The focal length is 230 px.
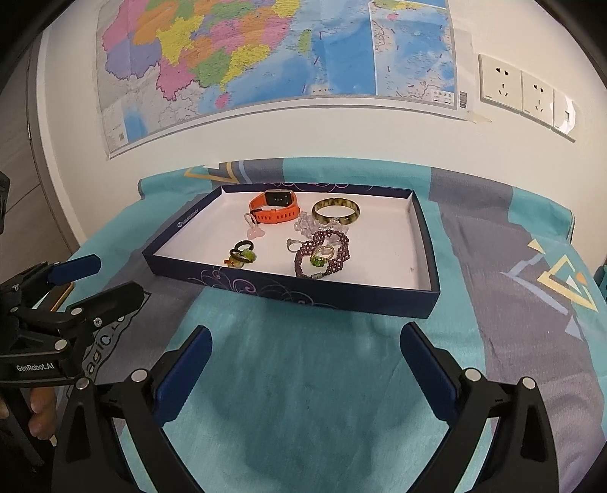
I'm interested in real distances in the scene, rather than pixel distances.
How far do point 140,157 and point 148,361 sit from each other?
1.924ft

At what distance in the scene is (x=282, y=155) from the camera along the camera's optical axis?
393 millimetres

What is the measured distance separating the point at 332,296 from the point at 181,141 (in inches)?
19.26

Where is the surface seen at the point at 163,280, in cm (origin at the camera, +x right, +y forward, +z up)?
(-15.9, 22.8, -2.1)

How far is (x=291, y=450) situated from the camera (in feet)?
0.337

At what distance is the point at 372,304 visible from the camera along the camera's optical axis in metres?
0.166

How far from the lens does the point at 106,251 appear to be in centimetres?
29.8

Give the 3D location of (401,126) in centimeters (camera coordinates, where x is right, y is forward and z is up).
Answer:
(15.6, 30.2, 21.8)

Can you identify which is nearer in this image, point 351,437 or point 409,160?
point 351,437

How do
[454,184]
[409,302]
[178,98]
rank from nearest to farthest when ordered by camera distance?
[409,302] → [454,184] → [178,98]

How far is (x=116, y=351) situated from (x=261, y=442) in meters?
0.162

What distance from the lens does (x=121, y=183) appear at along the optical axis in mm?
552

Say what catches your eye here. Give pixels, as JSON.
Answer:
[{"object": "purple beaded bracelet", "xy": [323, 254]}]

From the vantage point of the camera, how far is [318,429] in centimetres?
11.2

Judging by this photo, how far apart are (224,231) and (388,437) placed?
0.921 ft

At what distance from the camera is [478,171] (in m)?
0.295

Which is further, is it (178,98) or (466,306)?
(178,98)

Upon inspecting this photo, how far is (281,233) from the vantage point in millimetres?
272
